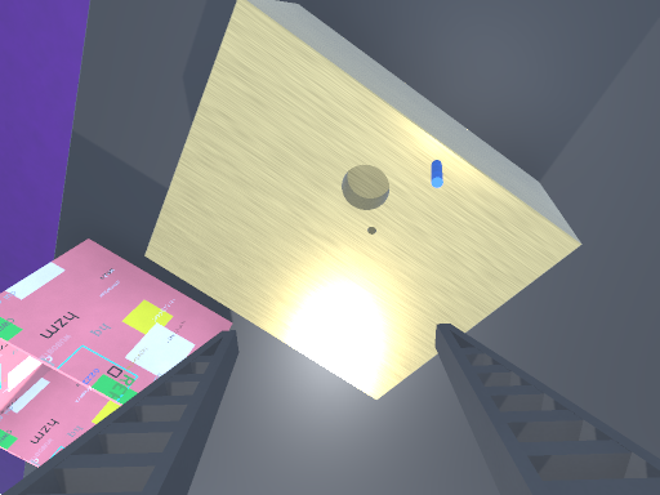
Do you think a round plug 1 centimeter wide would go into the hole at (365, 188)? yep
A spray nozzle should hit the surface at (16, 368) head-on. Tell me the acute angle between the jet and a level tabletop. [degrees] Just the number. 0
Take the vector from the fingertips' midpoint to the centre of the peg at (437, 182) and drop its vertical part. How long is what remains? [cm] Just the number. 4
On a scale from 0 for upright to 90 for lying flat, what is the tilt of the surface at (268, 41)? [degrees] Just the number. 90
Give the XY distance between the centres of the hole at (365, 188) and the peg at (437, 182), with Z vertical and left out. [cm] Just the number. 3
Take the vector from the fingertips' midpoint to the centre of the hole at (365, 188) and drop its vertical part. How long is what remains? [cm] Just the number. 2
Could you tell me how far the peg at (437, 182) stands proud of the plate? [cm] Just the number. 2
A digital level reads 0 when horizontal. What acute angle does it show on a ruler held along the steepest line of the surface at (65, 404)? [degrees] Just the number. 90
